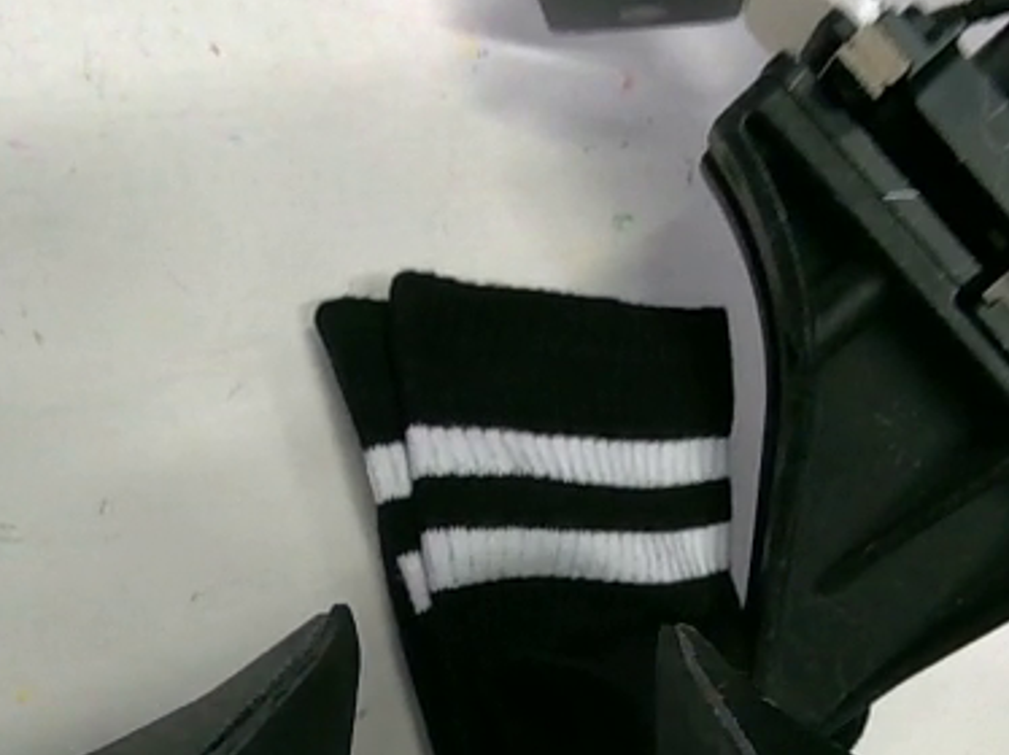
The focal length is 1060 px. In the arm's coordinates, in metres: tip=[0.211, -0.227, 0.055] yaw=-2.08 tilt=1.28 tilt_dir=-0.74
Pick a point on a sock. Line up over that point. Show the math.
Sock: at (559, 424)
Where the gripper would land: (353, 684)
Offset right in the picture ≈ 0.032 m
Offset up in the picture ≈ 0.053 m
Picture right, in the arm's axes = (cos(yaw), sin(yaw)) = (cos(-2.08), sin(-2.08)) = (-0.487, -0.873)
Picture up, in the arm's axes = (-sin(yaw), cos(yaw)) = (0.873, -0.487)
Move = offset right × picture right + offset up × picture up = 0.032 × (-0.487, -0.873) + 0.053 × (0.873, -0.487) = (0.031, -0.054) m
Target = tip + move = (0.211, -0.227) + (0.031, -0.054) = (0.242, -0.281) m
Length of the move = √(0.031² + (-0.054)²) = 0.062 m
Lined up to begin with (within 0.02 m)? 0.062 ≥ 0.02, so no
